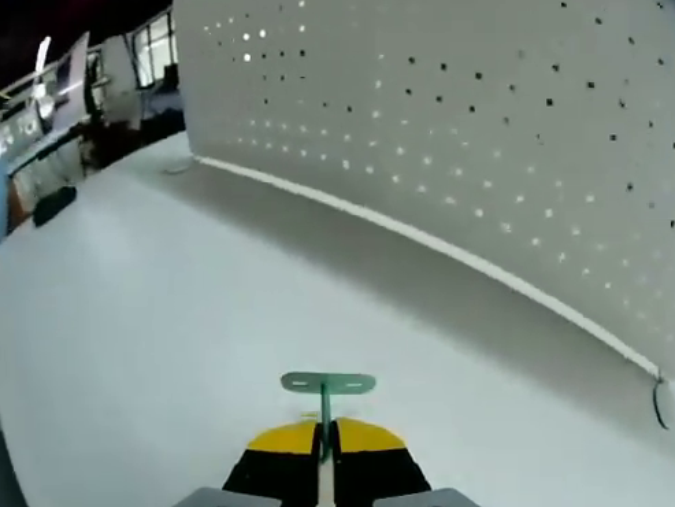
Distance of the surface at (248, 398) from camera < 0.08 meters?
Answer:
no
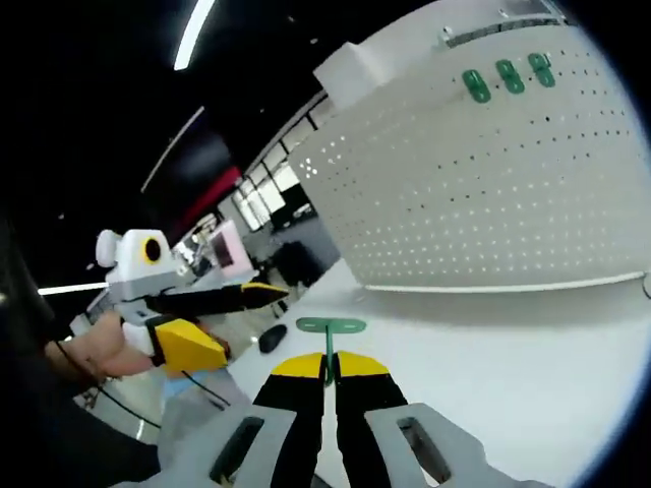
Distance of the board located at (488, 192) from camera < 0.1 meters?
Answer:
no
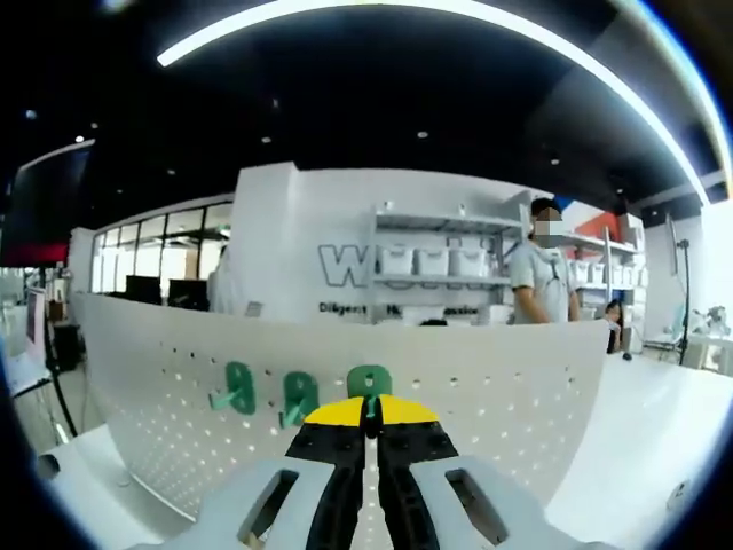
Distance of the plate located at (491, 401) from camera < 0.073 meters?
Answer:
no
